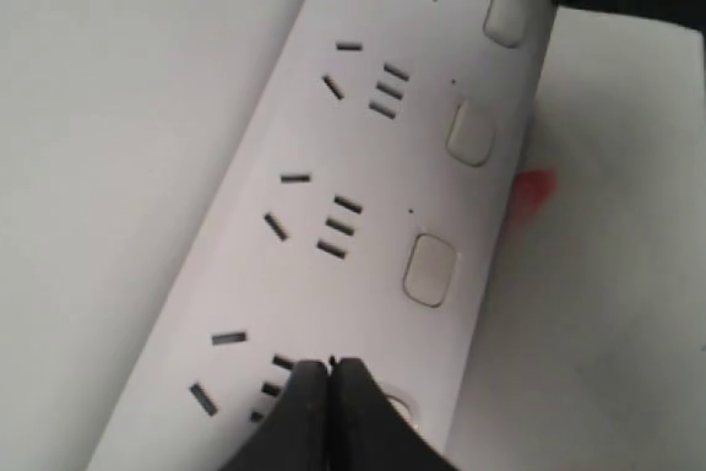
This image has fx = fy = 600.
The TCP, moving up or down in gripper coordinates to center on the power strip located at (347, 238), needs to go 2.4 centimetres up.
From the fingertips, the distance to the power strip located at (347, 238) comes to 5.5 centimetres.
